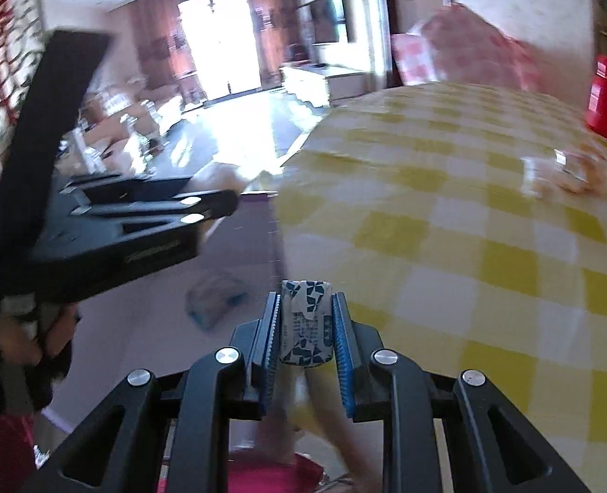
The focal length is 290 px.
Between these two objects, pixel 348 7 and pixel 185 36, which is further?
pixel 185 36

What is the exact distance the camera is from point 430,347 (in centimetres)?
16.9

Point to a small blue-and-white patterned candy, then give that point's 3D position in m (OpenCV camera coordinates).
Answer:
[306,323], at (0.001, 0.030, 0.112)

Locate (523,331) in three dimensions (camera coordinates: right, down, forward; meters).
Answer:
(0.159, 0.064, 0.158)

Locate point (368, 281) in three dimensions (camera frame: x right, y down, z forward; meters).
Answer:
(0.051, 0.027, 0.220)

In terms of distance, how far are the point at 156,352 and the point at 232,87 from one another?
17.697ft

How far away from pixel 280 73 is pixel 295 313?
18.579 feet

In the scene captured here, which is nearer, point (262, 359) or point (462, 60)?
point (262, 359)

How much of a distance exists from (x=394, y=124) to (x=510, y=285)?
0.384 meters

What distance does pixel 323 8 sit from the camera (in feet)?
9.681

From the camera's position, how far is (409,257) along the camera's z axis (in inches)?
9.16

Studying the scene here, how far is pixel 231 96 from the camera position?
4.704 m

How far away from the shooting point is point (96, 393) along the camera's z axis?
0.848 feet

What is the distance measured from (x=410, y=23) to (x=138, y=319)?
122.09 inches

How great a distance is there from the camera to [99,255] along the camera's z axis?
0.090 m

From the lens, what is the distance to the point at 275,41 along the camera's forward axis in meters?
4.291

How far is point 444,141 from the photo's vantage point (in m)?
0.406

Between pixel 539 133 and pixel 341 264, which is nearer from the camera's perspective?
pixel 341 264
